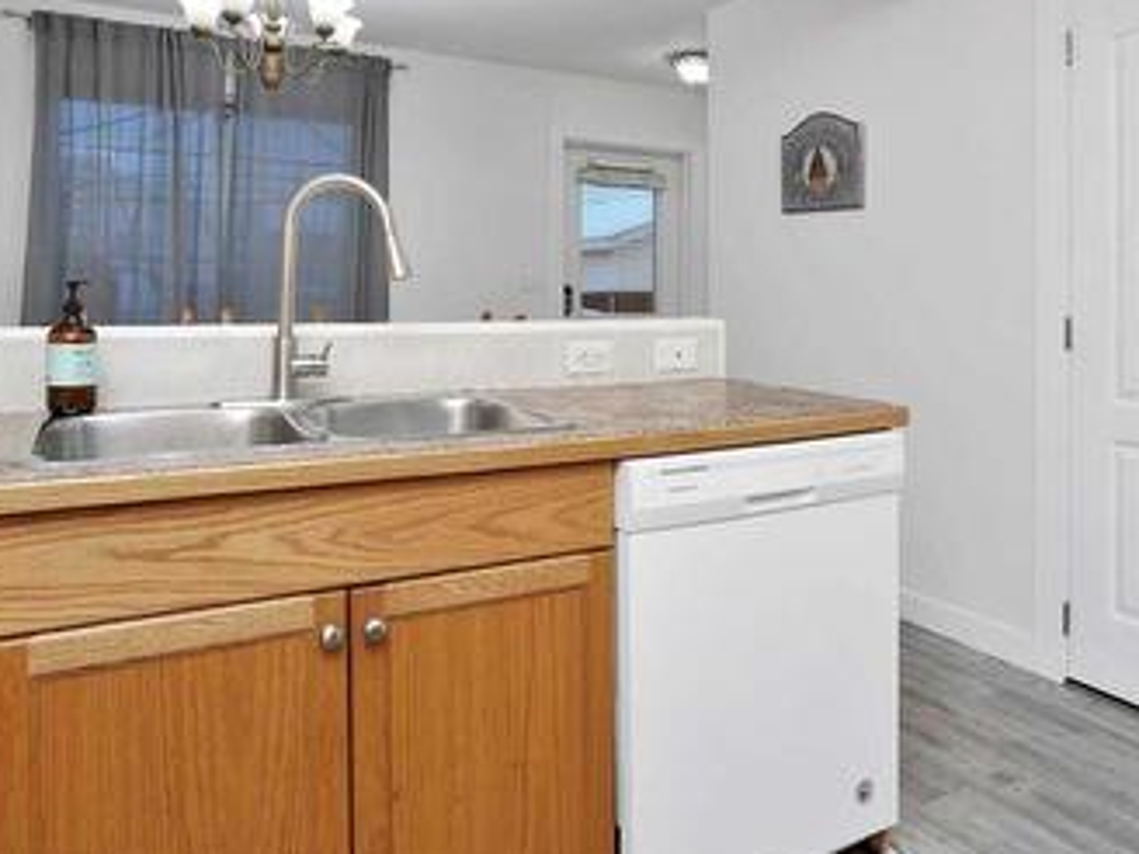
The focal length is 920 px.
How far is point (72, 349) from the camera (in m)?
1.472
